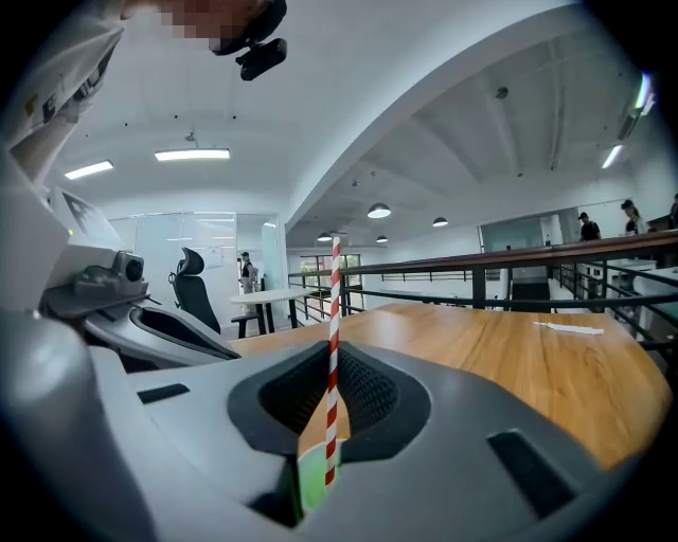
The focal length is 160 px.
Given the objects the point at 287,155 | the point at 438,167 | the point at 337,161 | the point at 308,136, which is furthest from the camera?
the point at 438,167

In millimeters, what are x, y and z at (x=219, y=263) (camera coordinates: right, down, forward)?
(-2420, -81, 2834)

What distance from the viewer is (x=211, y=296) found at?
2725 millimetres

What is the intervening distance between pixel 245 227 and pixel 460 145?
5.991m

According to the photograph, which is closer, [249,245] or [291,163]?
[291,163]

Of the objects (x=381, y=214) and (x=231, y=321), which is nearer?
(x=231, y=321)

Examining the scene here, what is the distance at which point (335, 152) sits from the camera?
5.192 feet

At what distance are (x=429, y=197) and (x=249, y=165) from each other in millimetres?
6242

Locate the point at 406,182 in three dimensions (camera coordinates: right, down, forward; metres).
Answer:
(2.211, -2.754, 4.628)

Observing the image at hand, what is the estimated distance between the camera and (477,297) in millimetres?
648

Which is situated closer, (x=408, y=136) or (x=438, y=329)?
(x=438, y=329)

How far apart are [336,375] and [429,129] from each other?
4.224 m

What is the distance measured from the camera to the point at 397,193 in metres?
5.339

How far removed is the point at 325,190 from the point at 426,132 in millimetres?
2712

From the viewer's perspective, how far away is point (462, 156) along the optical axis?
3.124 meters

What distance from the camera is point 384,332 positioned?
52.0cm

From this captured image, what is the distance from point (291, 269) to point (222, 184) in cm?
410.7

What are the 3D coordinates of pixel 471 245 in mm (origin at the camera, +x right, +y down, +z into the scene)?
(5095, -839, 5035)

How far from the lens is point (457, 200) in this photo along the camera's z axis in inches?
200.18

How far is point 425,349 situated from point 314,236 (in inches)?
255.96

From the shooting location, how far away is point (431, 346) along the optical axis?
0.376 m

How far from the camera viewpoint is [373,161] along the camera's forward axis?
11.771 feet

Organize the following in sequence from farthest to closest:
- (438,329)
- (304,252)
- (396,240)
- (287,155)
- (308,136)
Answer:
(396,240)
(304,252)
(287,155)
(308,136)
(438,329)
